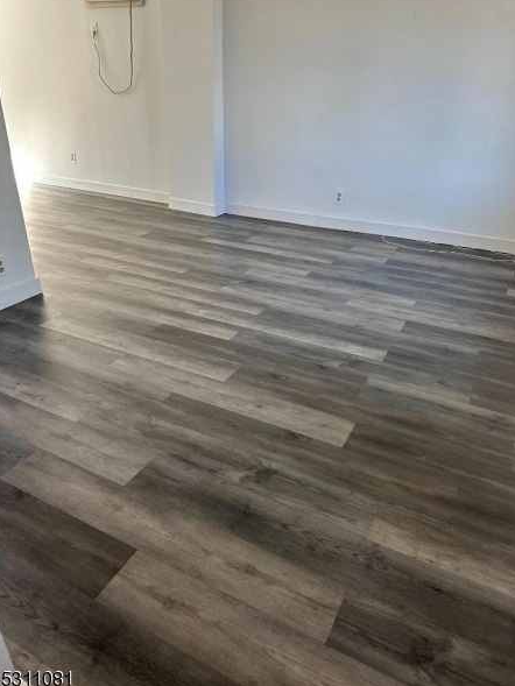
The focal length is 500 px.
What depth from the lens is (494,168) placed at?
3.68m

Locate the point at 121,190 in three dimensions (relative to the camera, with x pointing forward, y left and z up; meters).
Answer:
(5.42, 1.46, 1.64)

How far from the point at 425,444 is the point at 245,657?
3.41ft

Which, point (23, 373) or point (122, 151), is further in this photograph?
point (122, 151)

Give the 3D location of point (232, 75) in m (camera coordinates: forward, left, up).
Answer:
(4.33, 0.22, 2.31)

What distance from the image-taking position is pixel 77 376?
7.42ft

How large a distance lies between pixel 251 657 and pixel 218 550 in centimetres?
32

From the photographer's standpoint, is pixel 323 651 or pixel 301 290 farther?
pixel 301 290

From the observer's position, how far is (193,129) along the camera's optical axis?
14.9 ft

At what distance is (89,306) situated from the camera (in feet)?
9.58

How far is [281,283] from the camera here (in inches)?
131

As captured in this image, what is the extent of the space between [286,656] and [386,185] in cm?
366

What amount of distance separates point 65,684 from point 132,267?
2751 millimetres

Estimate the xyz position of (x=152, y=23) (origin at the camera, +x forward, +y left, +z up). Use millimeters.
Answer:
(4566, 956, 2896)

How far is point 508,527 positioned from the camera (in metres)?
1.57

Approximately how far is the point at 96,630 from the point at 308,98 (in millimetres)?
4018

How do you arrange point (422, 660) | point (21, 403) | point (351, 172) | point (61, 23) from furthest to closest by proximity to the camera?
point (61, 23) > point (351, 172) > point (21, 403) > point (422, 660)

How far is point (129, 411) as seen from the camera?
204 cm

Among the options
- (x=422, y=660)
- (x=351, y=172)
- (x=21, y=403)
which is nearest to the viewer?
(x=422, y=660)

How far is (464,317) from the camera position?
2.92 meters

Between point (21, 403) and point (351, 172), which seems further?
point (351, 172)

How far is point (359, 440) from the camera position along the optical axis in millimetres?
1912

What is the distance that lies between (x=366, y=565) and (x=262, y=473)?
46 cm
